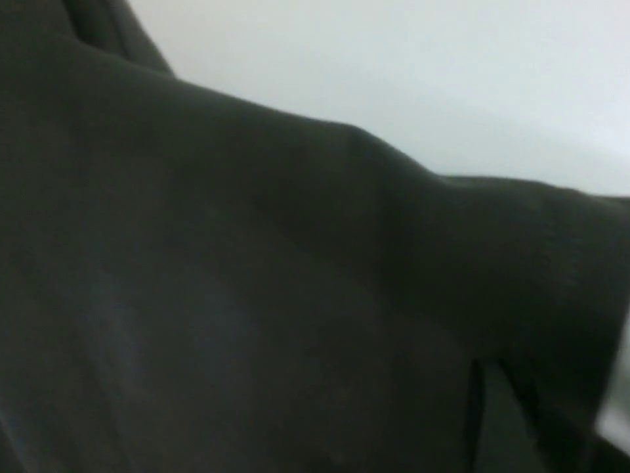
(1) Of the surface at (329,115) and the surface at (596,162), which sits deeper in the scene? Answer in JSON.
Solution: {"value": "surface at (329,115)"}
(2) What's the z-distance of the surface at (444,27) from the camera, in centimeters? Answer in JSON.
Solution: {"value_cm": 16.2}
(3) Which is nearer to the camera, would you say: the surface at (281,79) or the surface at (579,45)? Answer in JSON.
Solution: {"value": "surface at (579,45)"}
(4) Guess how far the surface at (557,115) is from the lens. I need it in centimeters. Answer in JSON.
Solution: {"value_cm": 14.5}
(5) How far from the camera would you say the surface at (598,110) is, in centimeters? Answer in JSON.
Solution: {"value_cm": 14.0}
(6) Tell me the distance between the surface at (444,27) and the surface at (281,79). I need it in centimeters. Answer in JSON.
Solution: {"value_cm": 5.4}
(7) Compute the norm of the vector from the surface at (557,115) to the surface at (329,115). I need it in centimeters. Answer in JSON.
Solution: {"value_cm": 6.6}
